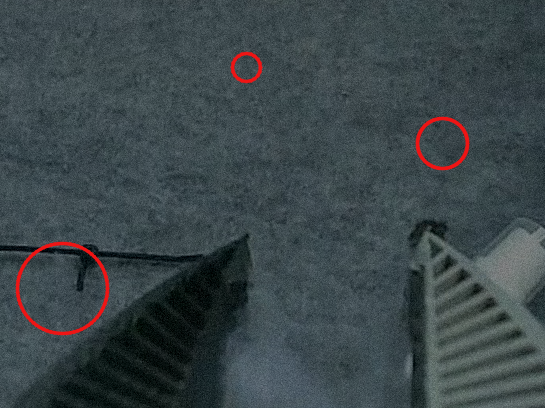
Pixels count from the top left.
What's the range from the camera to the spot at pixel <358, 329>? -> 0.204 meters.
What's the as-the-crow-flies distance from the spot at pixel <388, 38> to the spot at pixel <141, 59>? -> 0.082 meters.
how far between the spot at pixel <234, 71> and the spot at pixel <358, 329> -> 0.091 meters.
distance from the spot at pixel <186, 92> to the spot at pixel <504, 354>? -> 0.155 meters.
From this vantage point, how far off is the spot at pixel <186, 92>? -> 0.230 meters.
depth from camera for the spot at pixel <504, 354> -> 0.098 meters.
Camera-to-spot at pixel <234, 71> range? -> 0.231 meters.
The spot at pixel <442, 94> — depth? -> 0.222 meters.
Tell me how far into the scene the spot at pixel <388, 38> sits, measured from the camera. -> 0.229 meters.
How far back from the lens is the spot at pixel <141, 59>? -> 0.235 meters.
